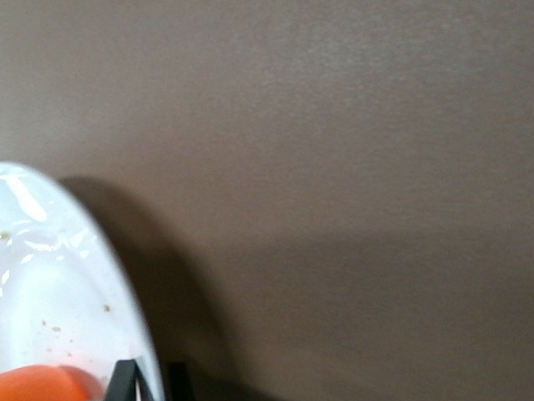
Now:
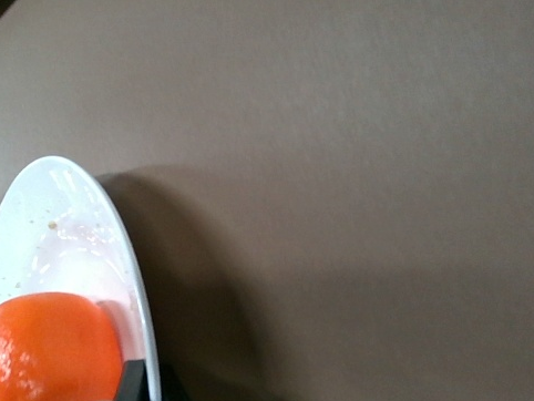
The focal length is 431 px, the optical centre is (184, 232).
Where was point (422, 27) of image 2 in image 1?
out of view
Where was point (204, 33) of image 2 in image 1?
out of view
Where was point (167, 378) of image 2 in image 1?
on the gripper
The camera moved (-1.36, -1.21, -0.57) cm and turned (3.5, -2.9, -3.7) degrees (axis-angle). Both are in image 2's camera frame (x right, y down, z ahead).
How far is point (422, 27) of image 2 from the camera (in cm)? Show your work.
Match in image 1: out of view, so can't triangulate
Depth by eye ≈ 11.5 cm
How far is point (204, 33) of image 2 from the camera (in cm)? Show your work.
Match in image 1: out of view, so can't triangulate
Depth by eye ≈ 17.4 cm
